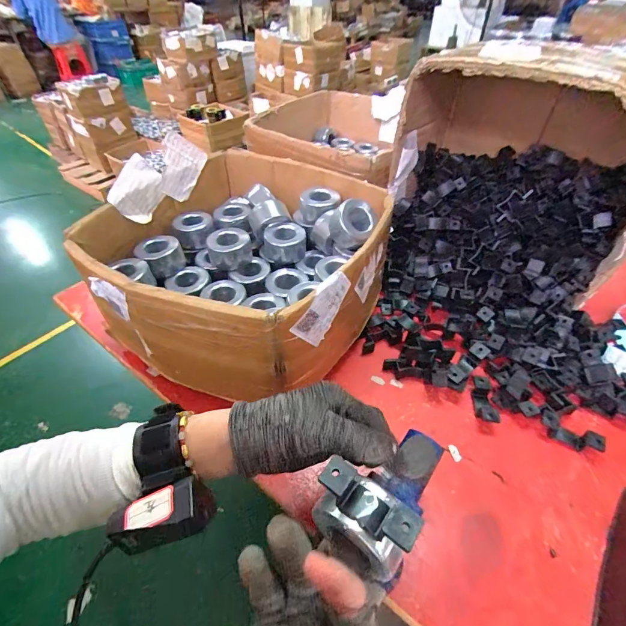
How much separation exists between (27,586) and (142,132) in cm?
266.7

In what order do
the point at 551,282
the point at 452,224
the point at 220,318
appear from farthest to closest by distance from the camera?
1. the point at 452,224
2. the point at 551,282
3. the point at 220,318

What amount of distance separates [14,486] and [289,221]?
0.44 metres

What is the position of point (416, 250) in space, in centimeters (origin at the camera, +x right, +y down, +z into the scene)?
(17.1, -10.4, 58.1)

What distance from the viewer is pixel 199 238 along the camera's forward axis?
21.65 inches

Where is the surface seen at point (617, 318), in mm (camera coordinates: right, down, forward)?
(457, 9, 524)

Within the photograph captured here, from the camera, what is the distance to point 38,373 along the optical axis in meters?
1.44

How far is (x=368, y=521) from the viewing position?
216 mm

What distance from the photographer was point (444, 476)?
38.3 cm

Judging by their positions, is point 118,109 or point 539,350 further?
point 118,109

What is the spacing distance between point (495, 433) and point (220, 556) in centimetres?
39.3

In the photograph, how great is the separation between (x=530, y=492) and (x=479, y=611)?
132 millimetres

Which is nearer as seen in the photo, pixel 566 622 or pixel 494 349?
pixel 566 622

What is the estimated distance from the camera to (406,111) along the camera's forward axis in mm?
564

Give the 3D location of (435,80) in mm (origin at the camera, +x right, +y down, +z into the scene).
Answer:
(181, -344, 516)

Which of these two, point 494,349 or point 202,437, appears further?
point 494,349

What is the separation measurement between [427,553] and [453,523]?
0.04 m

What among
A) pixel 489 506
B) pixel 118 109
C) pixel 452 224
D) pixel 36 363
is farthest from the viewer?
pixel 118 109

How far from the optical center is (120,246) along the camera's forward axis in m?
0.50

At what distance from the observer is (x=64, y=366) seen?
1.48m

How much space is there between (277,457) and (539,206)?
21.12 inches

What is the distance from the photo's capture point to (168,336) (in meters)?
0.39

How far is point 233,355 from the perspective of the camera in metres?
0.36
